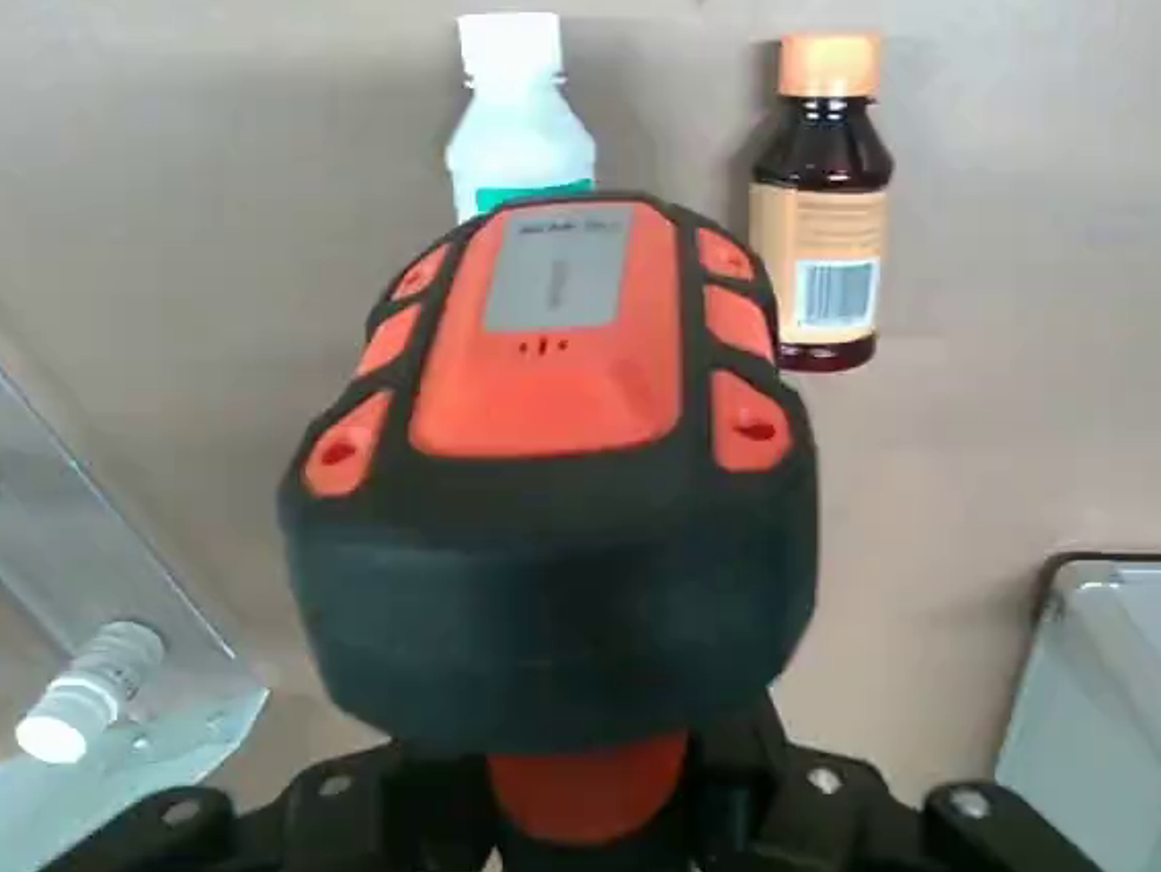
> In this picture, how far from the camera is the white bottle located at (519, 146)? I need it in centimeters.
22.6
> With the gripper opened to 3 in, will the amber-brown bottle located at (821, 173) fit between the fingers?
yes
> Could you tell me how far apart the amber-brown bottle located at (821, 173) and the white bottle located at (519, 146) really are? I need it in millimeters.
87
